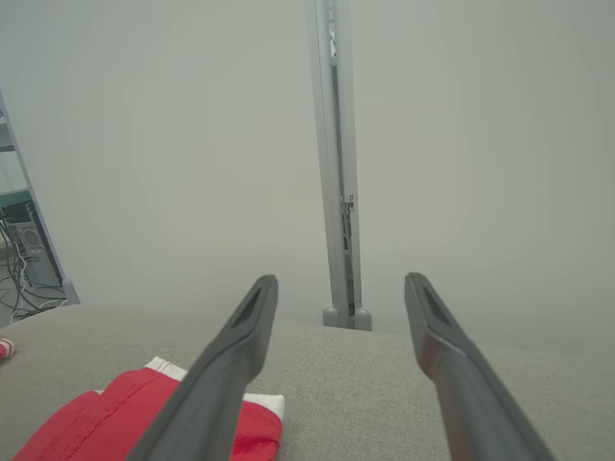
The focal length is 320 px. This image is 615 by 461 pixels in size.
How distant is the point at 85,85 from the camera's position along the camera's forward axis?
81.4 centimetres

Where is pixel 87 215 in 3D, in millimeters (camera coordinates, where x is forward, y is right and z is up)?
(950, -619, 41)

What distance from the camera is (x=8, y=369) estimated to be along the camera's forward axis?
40.4cm

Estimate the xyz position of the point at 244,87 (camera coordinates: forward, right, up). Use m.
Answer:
(0.664, -0.123, 0.283)

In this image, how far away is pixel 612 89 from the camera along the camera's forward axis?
0.424 meters

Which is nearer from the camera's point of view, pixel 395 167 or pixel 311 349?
pixel 311 349

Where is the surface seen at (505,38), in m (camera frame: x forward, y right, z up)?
(0.468, 0.300, 0.294)

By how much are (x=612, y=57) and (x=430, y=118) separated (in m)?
0.263

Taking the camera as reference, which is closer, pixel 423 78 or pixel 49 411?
pixel 49 411

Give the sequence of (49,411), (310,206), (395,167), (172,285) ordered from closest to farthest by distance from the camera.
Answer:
(49,411)
(395,167)
(310,206)
(172,285)

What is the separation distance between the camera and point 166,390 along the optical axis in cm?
24.5

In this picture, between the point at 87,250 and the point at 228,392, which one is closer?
the point at 228,392

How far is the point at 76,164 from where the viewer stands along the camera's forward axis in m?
0.905

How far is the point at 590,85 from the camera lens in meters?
0.435

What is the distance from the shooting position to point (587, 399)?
25.6 cm

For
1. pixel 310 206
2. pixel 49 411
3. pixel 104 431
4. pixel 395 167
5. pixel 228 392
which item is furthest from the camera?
pixel 310 206

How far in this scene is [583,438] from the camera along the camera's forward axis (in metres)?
0.218

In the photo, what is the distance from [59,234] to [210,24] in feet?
2.597

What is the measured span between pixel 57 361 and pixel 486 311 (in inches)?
27.39

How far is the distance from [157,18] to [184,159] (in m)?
0.277

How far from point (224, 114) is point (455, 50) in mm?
454

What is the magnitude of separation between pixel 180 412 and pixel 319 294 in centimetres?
68.6

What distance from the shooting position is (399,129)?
573 mm
